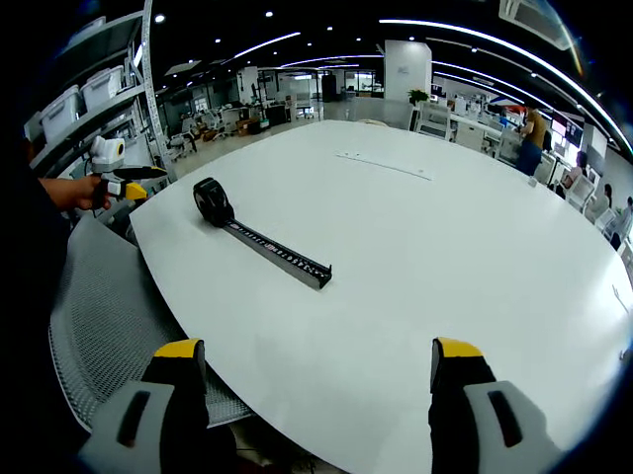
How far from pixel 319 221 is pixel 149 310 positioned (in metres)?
0.327

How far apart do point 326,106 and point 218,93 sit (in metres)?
3.264

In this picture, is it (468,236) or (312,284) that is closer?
(312,284)

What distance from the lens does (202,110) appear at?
434.5cm

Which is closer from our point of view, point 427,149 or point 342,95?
point 427,149

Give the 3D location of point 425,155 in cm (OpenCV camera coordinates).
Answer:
(37.3, -31.0, 62.0)

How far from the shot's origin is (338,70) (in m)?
4.598

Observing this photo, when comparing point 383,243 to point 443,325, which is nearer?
point 443,325

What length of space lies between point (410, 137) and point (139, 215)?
1.088m

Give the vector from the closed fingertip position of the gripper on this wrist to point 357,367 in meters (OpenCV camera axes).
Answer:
(0.035, 0.064, 0.058)

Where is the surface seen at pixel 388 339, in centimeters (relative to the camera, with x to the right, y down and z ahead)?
(7.5, 10.4, 20.3)

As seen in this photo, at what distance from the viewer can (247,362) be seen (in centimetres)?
19.0

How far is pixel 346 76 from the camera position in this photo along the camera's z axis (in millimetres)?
4633

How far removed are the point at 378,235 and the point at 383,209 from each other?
77 millimetres

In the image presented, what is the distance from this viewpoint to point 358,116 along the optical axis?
3.878ft

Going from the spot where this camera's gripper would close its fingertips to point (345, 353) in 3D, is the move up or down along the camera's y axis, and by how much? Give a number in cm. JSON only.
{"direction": "down", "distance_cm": 5.2}

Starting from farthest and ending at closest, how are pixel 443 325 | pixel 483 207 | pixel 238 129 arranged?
pixel 238 129 > pixel 483 207 > pixel 443 325

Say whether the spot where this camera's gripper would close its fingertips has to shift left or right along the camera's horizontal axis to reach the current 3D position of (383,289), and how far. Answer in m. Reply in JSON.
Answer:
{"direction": "right", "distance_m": 0.077}

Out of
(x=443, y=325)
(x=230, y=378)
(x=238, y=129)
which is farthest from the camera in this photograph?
(x=238, y=129)

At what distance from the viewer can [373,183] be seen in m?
0.458

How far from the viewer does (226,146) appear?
3567 mm

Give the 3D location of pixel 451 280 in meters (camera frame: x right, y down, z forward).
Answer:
(0.186, 0.052, 0.249)

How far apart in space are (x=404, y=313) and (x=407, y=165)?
47.4 centimetres

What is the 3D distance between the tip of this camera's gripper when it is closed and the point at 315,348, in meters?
0.092

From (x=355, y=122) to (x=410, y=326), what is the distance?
1131 millimetres

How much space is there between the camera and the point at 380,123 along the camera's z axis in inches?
40.17

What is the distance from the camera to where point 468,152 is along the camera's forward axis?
71.4 cm
